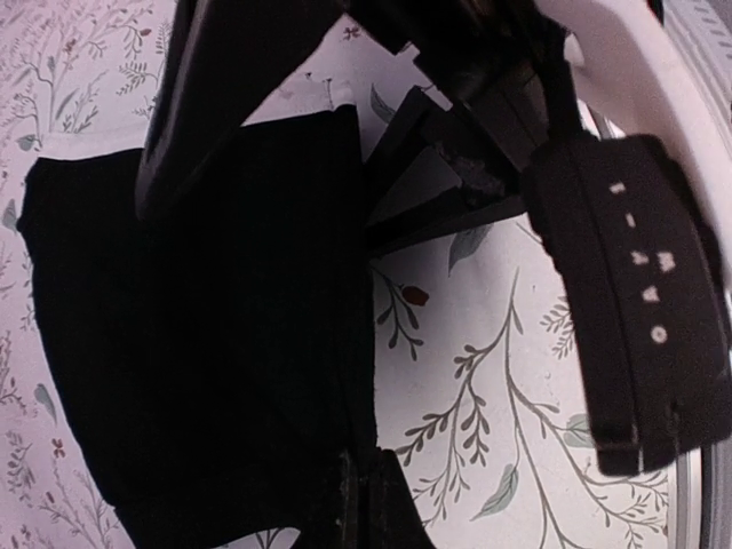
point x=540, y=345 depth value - 14.4 cm
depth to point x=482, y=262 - 15.3 cm
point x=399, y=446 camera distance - 14.3 cm
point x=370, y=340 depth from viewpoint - 15.2 cm
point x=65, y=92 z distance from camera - 20.8 cm
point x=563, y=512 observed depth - 12.8 cm
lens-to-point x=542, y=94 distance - 8.3 cm
